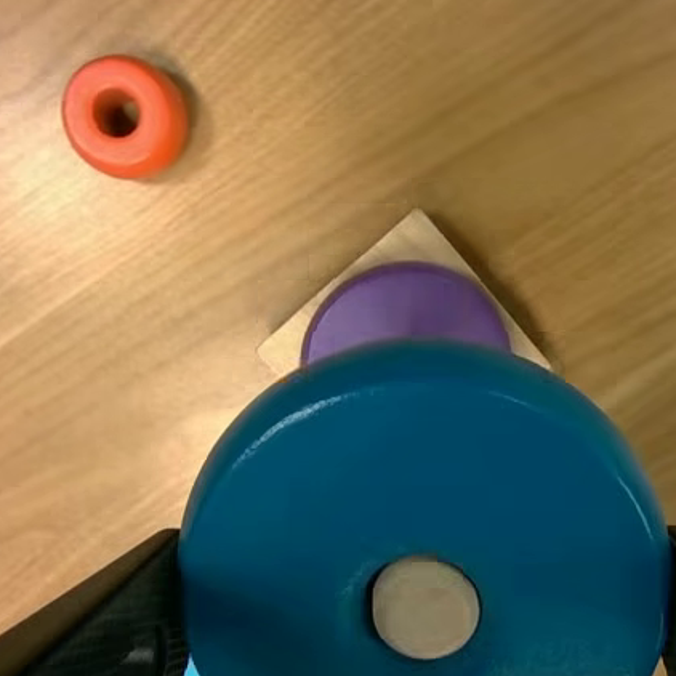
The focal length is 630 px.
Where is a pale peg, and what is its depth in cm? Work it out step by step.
Location: (425, 607)
Opposite edges: (372, 607), (479, 607)
Size in pixels = 479 - 372 = 107 px
Physical size ~ 1.4 cm
Distance from the camera = focal length * physical size / size in pixels = 630 * 1.4 / 107 = 8.2 cm
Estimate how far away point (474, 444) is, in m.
0.079
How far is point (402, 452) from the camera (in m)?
0.079
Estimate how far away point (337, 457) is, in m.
0.080
